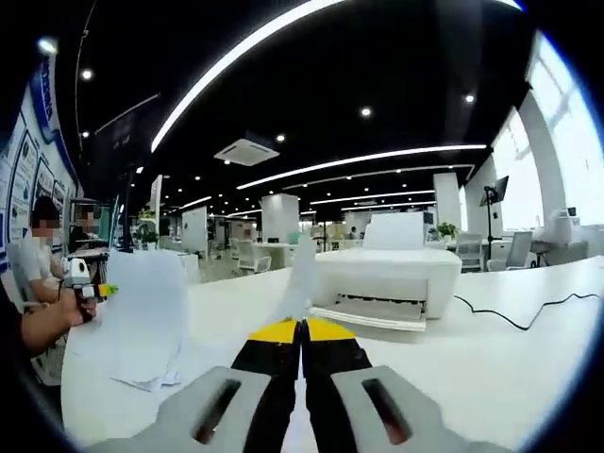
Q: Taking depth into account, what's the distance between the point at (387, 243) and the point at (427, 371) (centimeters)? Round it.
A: 51 cm.
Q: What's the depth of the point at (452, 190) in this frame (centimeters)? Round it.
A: 422 cm.
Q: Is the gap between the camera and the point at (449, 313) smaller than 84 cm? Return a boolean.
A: True
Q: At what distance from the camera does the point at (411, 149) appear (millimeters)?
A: 3318 mm.
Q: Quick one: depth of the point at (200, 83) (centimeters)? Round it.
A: 148 cm.
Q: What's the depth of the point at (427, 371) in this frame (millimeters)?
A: 193 mm.
